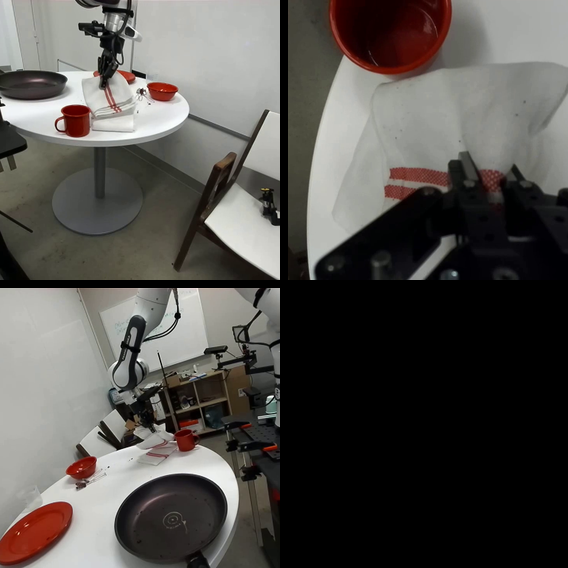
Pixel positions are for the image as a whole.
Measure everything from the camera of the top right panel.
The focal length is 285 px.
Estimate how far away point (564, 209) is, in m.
0.105
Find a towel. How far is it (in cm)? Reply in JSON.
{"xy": [426, 121], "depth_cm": 18.1}
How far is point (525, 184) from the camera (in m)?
0.129
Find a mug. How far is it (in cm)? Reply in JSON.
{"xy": [394, 35], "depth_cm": 29.1}
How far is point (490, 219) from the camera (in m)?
0.098
